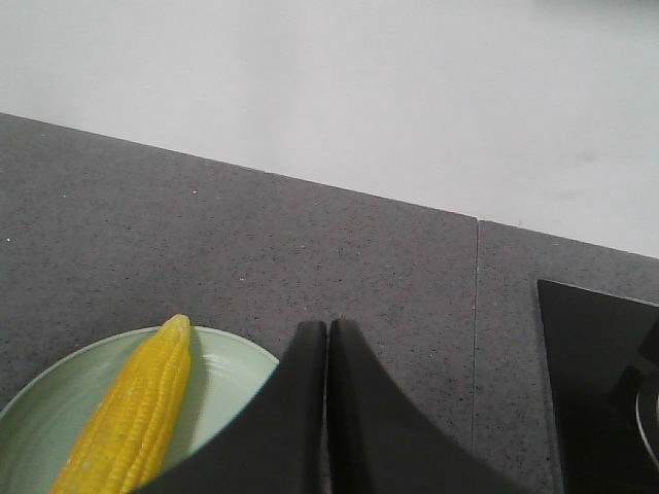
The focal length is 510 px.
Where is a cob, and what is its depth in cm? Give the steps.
Position in the image: (119, 448)
Edge pixels: (104, 396), (171, 435)
Span in pixels = sqrt((171 - 104)^2 + (435 - 396)^2) = 78 px
Actual span: about 4.6 cm
Distance = focal length * actual span / span in pixels = 510 * 4.6 / 78 = 30.1 cm
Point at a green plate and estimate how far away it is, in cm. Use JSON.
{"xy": [42, 422], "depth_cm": 31.4}
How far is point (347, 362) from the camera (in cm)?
9.4
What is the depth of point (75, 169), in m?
0.62
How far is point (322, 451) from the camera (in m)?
0.28
